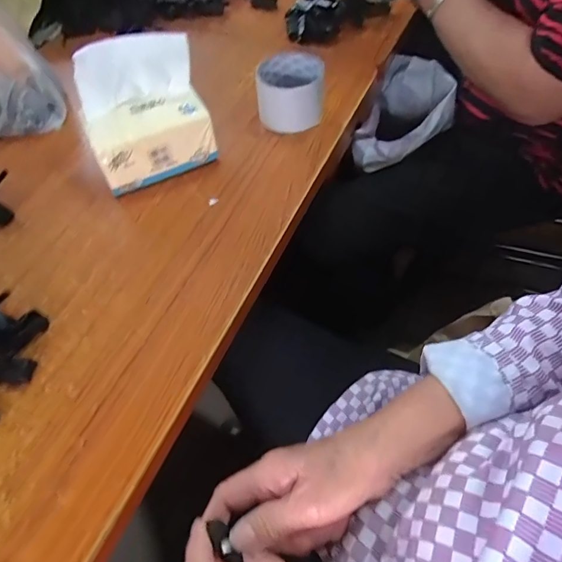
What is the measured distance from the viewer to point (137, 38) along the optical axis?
42.6cm

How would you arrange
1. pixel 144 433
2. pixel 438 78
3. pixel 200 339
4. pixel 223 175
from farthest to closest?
pixel 438 78
pixel 223 175
pixel 200 339
pixel 144 433

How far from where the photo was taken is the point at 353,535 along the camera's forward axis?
286 mm

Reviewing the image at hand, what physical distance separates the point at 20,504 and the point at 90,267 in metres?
0.219

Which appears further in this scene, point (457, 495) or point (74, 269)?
point (74, 269)

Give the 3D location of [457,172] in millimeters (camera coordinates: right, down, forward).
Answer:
(282, -173, 671)

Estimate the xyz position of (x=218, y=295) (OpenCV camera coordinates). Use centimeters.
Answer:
(-6.2, 1.4, 42.0)

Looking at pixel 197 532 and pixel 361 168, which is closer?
pixel 197 532

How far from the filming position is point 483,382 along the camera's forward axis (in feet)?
0.976

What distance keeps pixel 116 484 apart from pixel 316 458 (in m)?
0.166

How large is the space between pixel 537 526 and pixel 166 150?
1.509ft

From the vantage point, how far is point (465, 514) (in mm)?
238

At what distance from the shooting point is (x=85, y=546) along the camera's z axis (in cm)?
30.6

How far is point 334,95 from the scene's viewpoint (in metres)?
0.716

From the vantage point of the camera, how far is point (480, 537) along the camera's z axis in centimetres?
22.7

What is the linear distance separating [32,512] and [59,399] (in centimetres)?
8.7

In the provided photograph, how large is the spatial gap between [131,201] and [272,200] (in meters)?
0.163

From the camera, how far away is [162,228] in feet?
1.519

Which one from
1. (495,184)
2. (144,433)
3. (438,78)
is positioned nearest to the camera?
(144,433)

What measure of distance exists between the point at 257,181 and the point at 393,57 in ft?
1.581

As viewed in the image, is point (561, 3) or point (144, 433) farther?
point (561, 3)

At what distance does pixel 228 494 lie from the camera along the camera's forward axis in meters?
0.284

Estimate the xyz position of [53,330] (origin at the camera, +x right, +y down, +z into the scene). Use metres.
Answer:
(-0.217, 0.047, 0.402)
